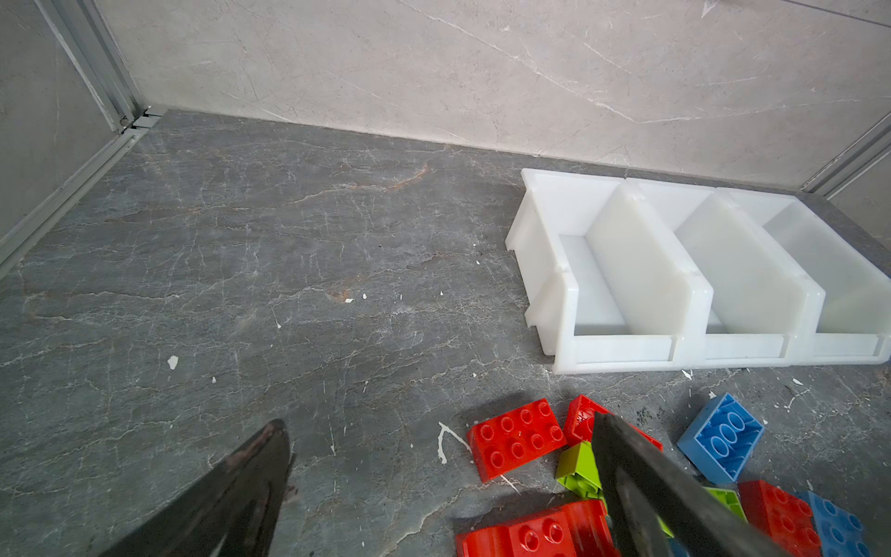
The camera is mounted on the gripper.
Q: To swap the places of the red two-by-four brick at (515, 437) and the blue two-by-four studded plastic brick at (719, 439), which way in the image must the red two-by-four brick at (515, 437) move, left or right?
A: right
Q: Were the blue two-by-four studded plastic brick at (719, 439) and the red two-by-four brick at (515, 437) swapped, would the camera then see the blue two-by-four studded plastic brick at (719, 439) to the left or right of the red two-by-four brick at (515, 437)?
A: left
